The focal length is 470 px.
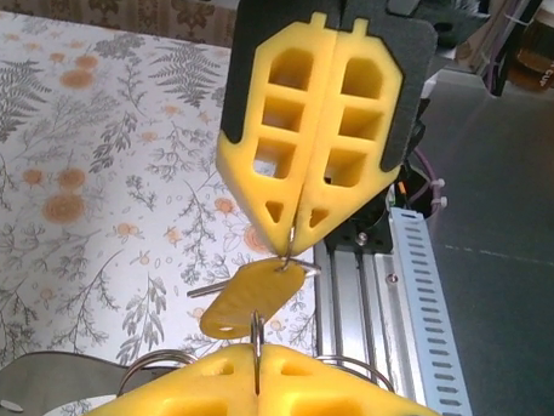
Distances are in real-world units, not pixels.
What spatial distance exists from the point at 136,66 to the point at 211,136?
0.557 feet

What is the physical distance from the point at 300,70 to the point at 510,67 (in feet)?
2.48

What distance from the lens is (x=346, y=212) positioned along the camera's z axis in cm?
13.3

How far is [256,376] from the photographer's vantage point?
78 mm

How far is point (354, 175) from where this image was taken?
0.440ft

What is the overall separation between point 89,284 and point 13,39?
0.41 meters

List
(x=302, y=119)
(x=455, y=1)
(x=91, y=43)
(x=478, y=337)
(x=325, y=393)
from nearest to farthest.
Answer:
(x=325, y=393) → (x=302, y=119) → (x=455, y=1) → (x=478, y=337) → (x=91, y=43)

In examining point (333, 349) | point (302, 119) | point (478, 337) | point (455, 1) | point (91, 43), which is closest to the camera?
point (302, 119)

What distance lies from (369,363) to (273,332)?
0.09 metres

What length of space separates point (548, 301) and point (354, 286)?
0.21 metres

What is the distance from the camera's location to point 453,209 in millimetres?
569

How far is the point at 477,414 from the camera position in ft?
1.35

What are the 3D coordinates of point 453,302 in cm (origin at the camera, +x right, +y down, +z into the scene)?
(17.5, 9.4, 48.2)

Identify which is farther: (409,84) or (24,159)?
(24,159)

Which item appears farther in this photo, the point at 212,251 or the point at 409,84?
the point at 212,251

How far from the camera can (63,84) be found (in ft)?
1.91

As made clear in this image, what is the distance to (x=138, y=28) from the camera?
751mm

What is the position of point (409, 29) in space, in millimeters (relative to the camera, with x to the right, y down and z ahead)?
(34, -46, 122)

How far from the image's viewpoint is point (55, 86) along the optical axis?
1.884ft

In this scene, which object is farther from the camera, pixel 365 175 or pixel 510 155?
pixel 510 155

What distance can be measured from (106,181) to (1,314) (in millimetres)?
170

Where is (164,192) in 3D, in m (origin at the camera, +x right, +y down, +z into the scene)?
(-0.121, -0.017, 0.499)

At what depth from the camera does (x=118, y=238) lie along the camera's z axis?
1.479 feet
